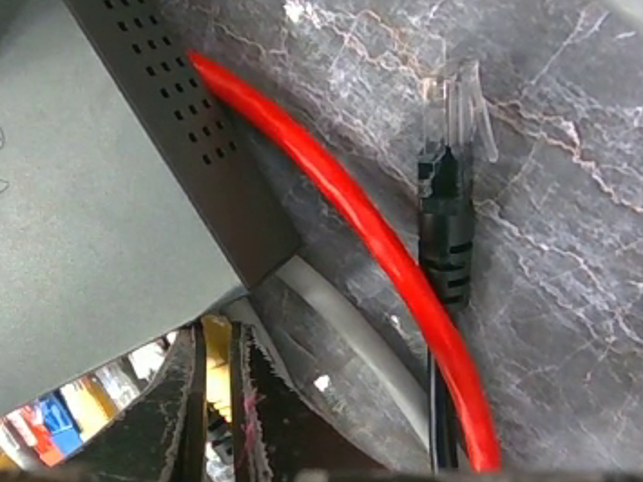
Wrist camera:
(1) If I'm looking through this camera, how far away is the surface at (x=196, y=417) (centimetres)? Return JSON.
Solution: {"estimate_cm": 9.5}
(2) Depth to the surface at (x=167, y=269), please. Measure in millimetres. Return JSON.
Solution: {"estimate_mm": 133}
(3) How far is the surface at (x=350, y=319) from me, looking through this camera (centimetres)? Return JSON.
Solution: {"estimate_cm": 15.6}
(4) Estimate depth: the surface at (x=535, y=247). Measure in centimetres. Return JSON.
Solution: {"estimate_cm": 13.5}
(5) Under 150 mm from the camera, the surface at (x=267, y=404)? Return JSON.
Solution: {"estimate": true}
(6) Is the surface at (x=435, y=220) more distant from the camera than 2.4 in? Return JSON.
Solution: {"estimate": true}
